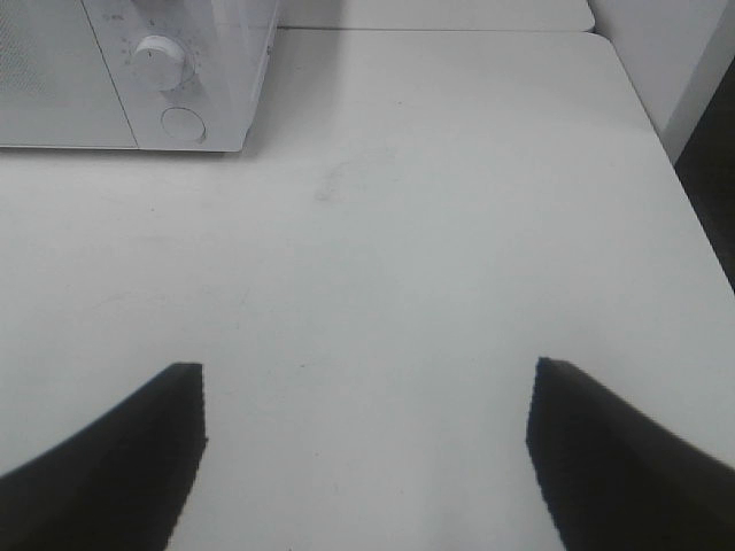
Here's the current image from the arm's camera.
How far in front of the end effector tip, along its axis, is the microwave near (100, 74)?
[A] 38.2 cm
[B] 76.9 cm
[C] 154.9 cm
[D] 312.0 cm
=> A
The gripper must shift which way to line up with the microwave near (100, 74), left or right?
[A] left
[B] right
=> A
